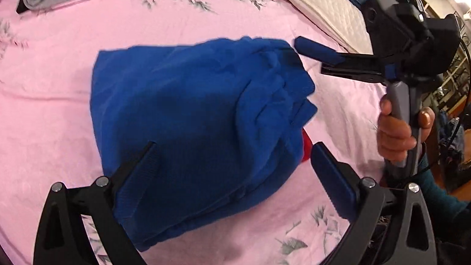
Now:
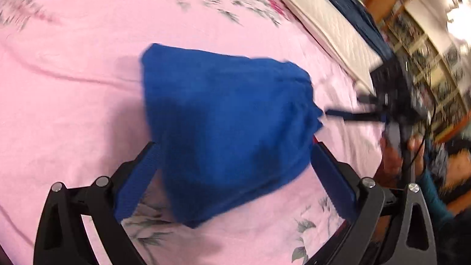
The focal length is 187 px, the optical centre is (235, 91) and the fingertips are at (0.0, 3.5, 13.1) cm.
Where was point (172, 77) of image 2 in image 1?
[123, 81]
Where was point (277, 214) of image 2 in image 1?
[254, 235]
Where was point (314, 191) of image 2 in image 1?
[305, 203]
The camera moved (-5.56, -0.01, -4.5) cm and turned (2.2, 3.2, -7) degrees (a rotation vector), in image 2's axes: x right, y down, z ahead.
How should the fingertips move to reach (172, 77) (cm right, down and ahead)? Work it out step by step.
In image 1: (123, 81)
Lens distortion: too large to triangulate
Estimated depth: about 19.6 cm
Right of the camera: about -6.8 cm
Down from the camera: about -1.5 cm
Offset = (right, down, depth) - fingertips = (-6.8, -1.5, 19.6) - (0.0, 3.5, 13.1) = (-6.8, -5.0, 6.5) cm
Would the fingertips close on that exact spot? no
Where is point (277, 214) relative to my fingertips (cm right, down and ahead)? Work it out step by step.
In image 1: (254, 235)
Lens distortion: too large to triangulate
Estimated depth: about 17.7 cm
Right of the camera: about 4.9 cm
Down from the camera: about 14.1 cm
Offset = (right, down, depth) - fingertips = (4.9, 14.1, 17.7) - (0.0, 3.5, 13.1) = (4.9, 10.6, 4.6) cm
Would the fingertips close on that exact spot? no
